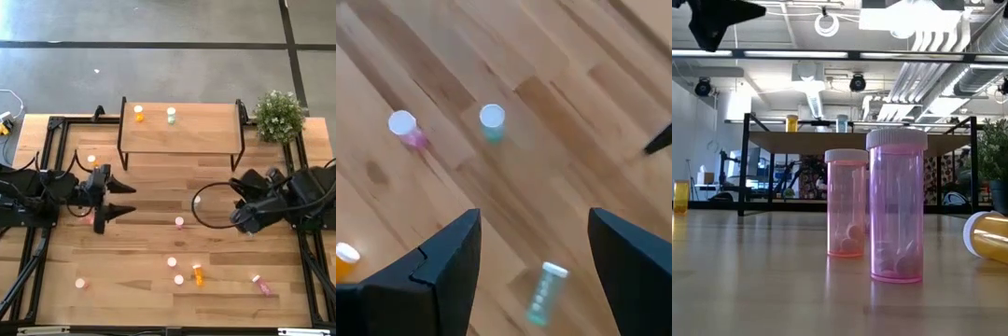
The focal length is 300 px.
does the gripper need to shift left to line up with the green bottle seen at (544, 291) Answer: no
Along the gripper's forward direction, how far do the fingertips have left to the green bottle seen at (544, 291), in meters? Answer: around 0.182 m
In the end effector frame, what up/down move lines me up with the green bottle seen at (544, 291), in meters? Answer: 0.201 m down
